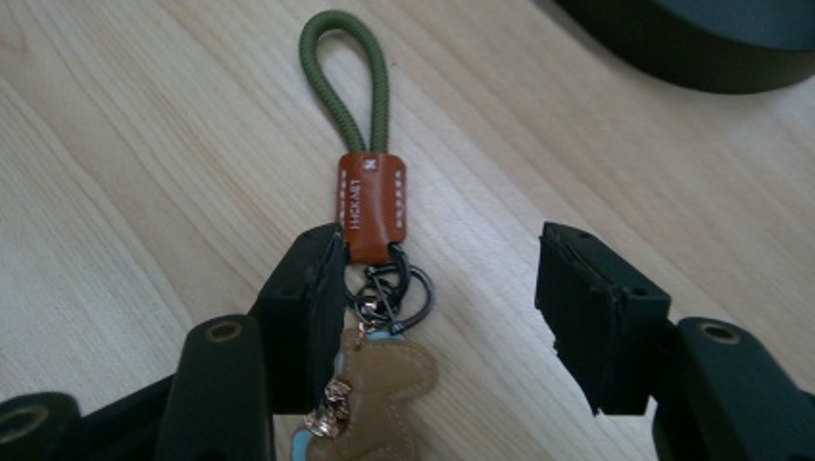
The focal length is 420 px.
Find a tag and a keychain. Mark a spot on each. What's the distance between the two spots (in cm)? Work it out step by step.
Tag: at (371, 198), depth ≈ 14.8 cm
Keychain: at (358, 427), depth ≈ 13.8 cm
Offset in the image plane ≈ 7.7 cm
Depth offset = 14.8 - 13.8 = 1.0 cm
Total distance = sqrt(offset in the image plane^2 + depth offset^2) = sqrt(7.7^2 + 1.0^2) = 7.8 cm
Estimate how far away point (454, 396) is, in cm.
14.5
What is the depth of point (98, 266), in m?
0.153
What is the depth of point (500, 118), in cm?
16.8
